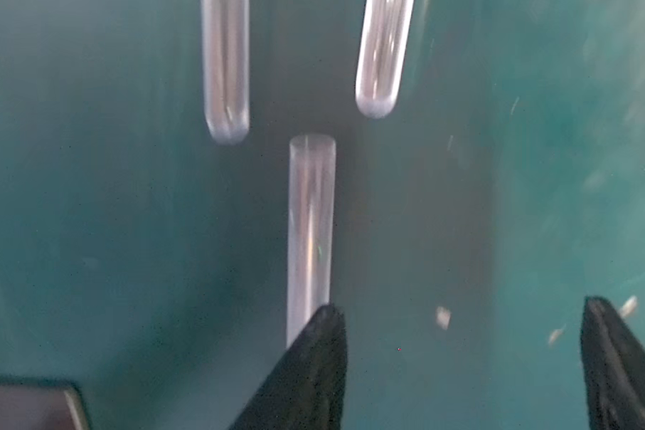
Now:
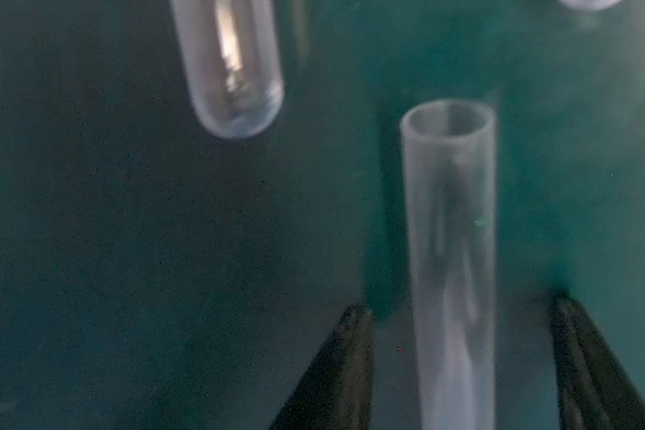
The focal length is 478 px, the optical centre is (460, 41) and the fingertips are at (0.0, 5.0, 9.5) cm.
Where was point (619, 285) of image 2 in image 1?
[396, 260]
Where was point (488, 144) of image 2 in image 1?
[330, 159]
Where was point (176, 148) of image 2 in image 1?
[202, 145]
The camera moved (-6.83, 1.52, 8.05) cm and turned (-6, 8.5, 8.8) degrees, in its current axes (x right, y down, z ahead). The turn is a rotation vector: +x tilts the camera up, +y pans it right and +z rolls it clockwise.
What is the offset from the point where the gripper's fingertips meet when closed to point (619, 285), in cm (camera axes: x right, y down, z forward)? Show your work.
Match in image 1: (396, 260)
Lens distortion: small
Corrected for the turn = (396, 260) rotated by (6, -8.5, -8.8) degrees = (357, 219)
Disparity in x = 357 - 619 = -262 px
Pixels from centre = 357 - 460 = -103 px
Depth = (focal length × move right - pixels from centre × move ahead) / disparity = (478 × (-6.83) - (-103) × 8.05) / (-262) = (-3264.74 - (-829.15)) / (-262) = -2435.59 / (-262) = 9.3 cm
Right of the camera ≈ 3.1 cm
Down from the camera ≈ 4.4 cm
Offset = (right, down, depth) - fingertips = (3.1, 4.4, 9.3) - (0.0, 5.0, 9.5) = (3.1, -0.6, -0.2) cm
Is that point where the fingertips would close? maybe
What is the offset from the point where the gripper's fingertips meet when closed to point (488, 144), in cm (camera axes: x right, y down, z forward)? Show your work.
Match in image 1: (330, 159)
Lens distortion: small
Corrected for the turn = (330, 159) rotated by (6, -8.5, -8.8) degrees = (271, 136)
Disparity in x = 271 - 488 = -217 px
Pixels from centre = 271 - 460 = -189 px
Depth = (focal length × move right - pixels from centre × move ahead) / disparity = (478 × (-6.83) - (-189) × 8.05) / (-217) = (-3264.74 - (-1521.45)) / (-217) = -1743.29 / (-217) = 8.0 cm
Right of the camera = (x - centre x) × depth / focal length = (488 - 460) × 8.0 / 478 = 0.5 cm
Down from the camera = (y - centre y) × depth / focal length = (144 - 41) × 8.0 / 478 = 1.7 cm
Offset = (right, down, depth) - fingertips = (0.5, 1.7, 8.0) - (0.0, 5.0, 9.5) = (0.5, -3.3, -1.5) cm
Is that point where the fingertips would close? no
